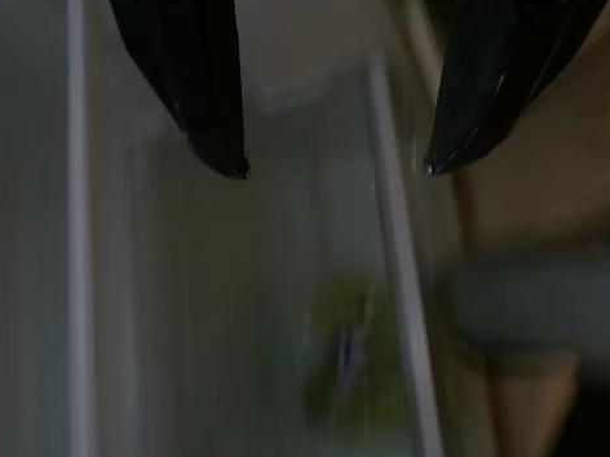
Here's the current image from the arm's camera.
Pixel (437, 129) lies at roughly 11 cm from the camera.
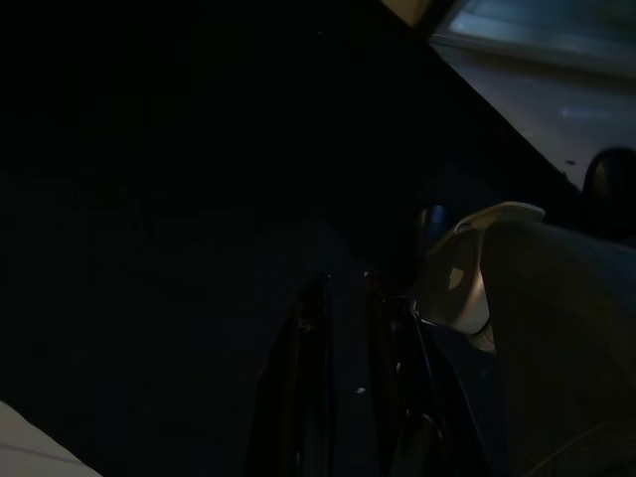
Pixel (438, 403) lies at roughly 7 cm from the camera.
